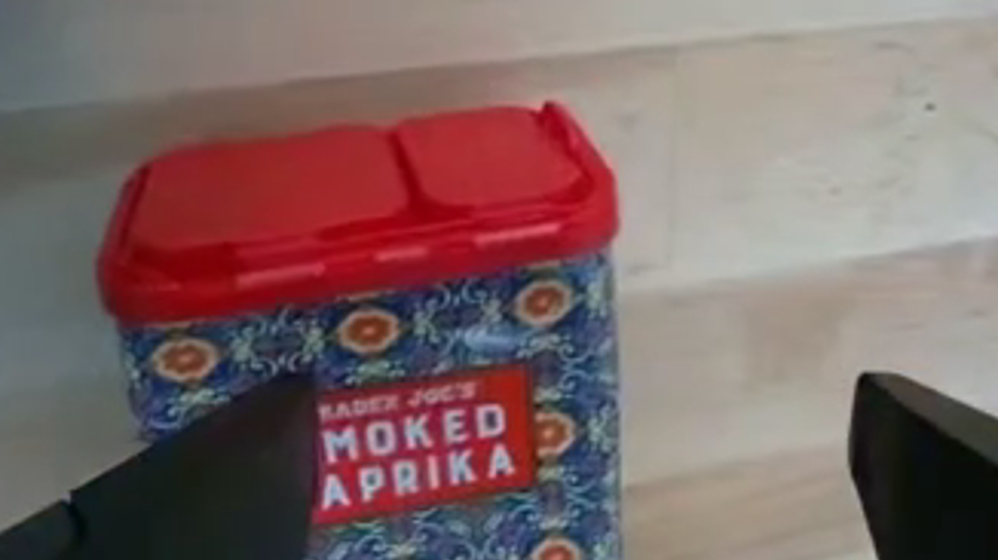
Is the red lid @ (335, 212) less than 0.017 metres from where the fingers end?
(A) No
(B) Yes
A
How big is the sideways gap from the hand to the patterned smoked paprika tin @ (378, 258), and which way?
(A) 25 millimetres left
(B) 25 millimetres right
A
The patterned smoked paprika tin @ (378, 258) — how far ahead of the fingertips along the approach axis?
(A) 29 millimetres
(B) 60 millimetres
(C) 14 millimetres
C
